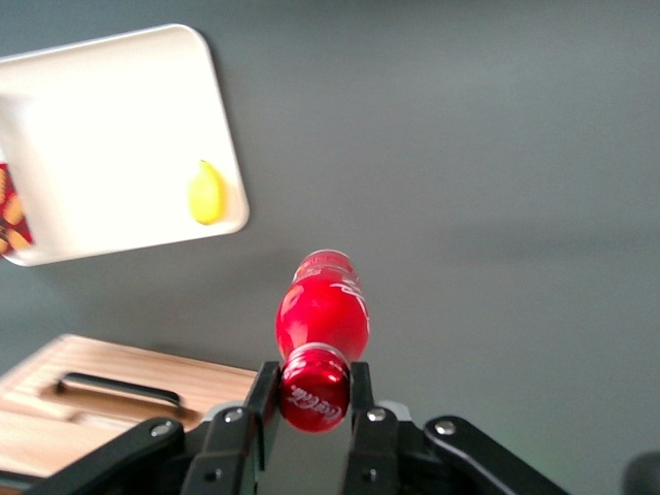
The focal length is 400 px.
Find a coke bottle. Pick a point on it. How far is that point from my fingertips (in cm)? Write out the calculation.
Where the fingertips would meet: pixel (309, 384), depth ≈ 15.5 cm
Coke bottle: pixel (322, 320), depth ≈ 17.4 cm
Forward = object depth − fingertip depth = 17.4 − 15.5 = 1.9 cm
Right of the fingertips ≈ 0.4 cm
Down from the fingertips ≈ -2.2 cm
Distance = √(forward² + right² + down²) = √(1.9² + 0.4² + (-2.2)²) = 2.9 cm
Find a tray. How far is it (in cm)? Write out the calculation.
Pixel: (110, 121)
Edges: (96, 39), (130, 249)
Span in pixels = √((130 − 96)² + (249 − 39)²) = 213 px
Physical span ≈ 27.0 cm
Depth = focal length × physical span ÷ span in pixels = 400 × 27.0 ÷ 213 = 50.7 cm
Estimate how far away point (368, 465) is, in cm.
8.1
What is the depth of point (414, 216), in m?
0.54
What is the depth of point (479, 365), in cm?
61.7
